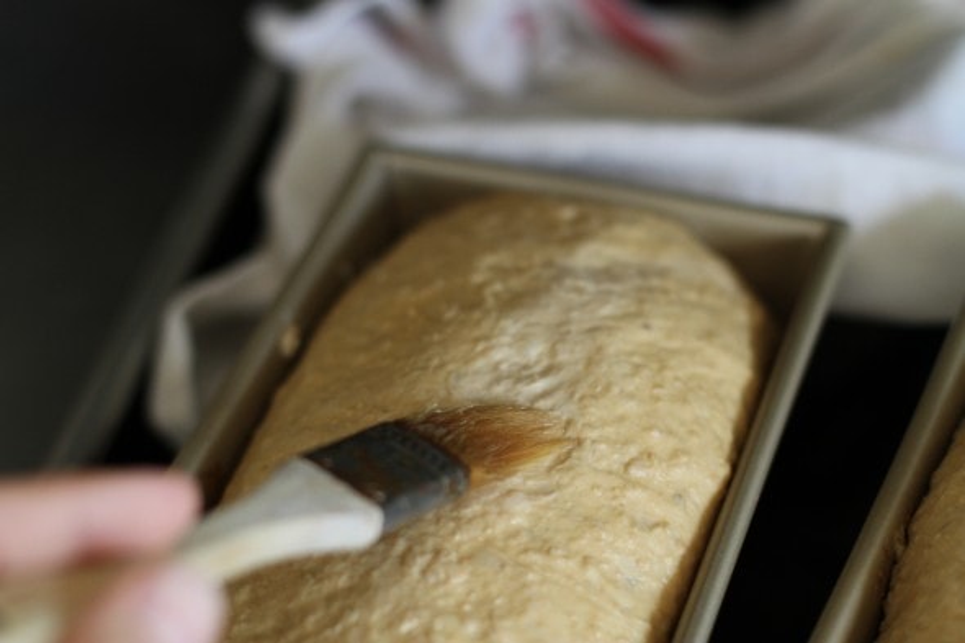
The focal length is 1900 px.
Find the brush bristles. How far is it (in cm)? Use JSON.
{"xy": [491, 437], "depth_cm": 39.6}
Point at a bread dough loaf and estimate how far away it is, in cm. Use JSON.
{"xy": [548, 352], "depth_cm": 43.4}
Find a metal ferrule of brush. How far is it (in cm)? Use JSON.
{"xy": [394, 470], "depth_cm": 37.4}
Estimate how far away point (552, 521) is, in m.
0.400
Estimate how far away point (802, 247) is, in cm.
48.3
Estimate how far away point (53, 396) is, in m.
0.593
